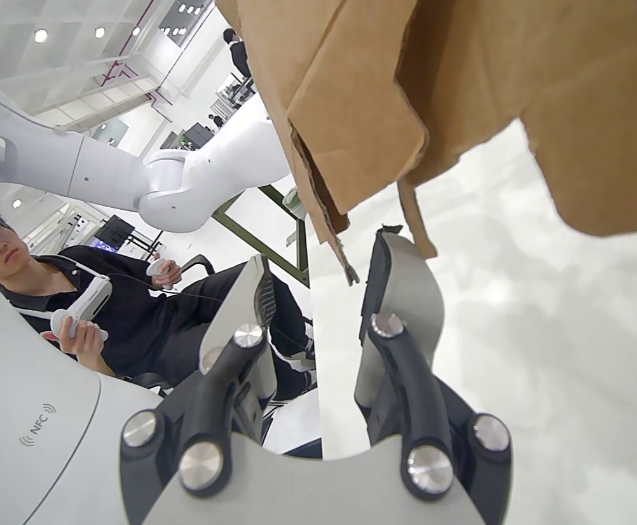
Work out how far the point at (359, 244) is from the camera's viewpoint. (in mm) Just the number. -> 479
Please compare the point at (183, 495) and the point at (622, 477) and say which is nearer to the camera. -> point at (183, 495)
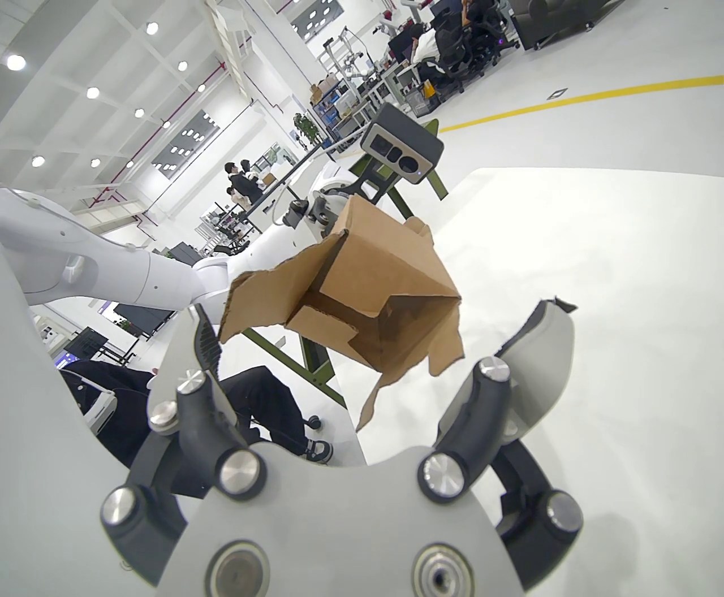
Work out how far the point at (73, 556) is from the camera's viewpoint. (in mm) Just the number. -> 175
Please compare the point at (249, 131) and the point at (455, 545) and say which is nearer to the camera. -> point at (455, 545)
